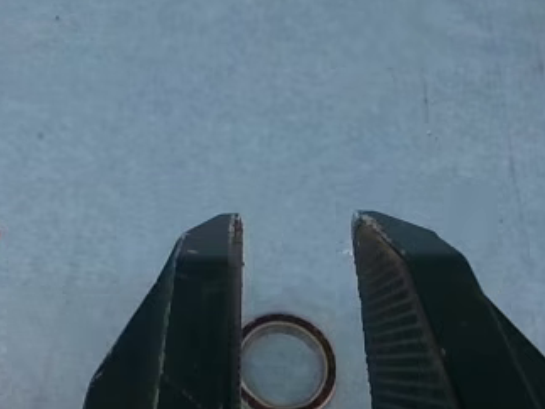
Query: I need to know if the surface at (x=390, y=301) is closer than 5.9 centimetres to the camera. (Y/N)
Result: N
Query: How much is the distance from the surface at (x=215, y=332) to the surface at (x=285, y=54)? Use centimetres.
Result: Around 15.0 centimetres.
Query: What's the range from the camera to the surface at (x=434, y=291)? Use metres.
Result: 0.077 metres, roughly.
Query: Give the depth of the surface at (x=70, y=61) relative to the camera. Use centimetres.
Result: Estimated at 19.4 centimetres.
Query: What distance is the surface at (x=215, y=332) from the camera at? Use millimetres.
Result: It's 71 millimetres away.
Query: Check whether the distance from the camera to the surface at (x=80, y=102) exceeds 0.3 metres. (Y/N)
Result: N
